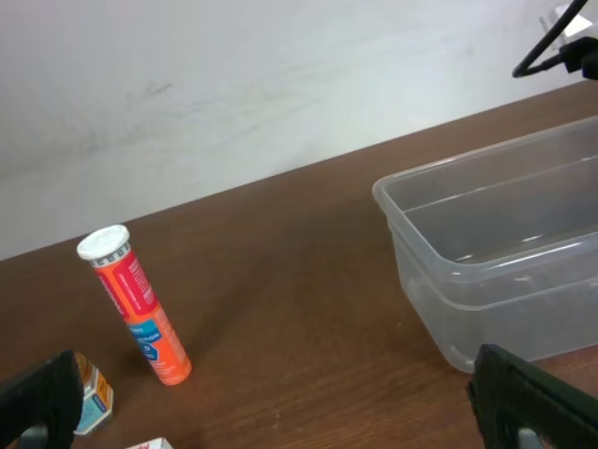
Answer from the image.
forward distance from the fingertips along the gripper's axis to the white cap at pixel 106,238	6.4 in
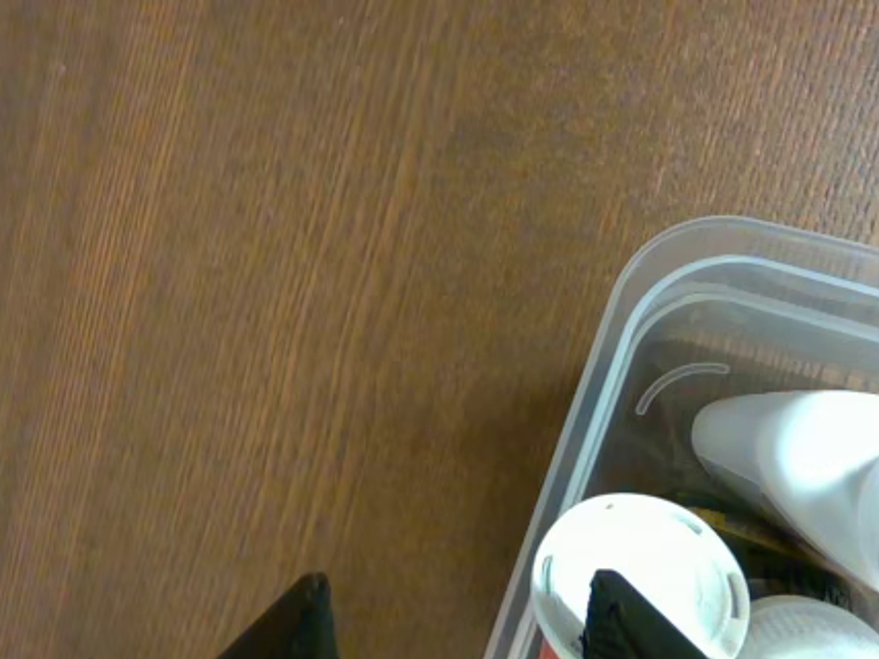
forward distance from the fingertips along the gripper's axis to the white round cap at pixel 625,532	0.7 in
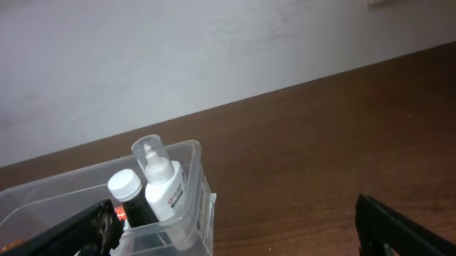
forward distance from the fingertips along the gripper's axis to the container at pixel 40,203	8.2 in
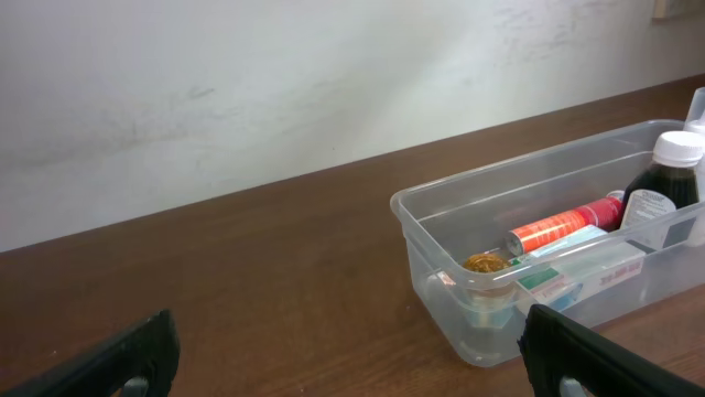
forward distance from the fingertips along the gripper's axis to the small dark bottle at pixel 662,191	8.3 in
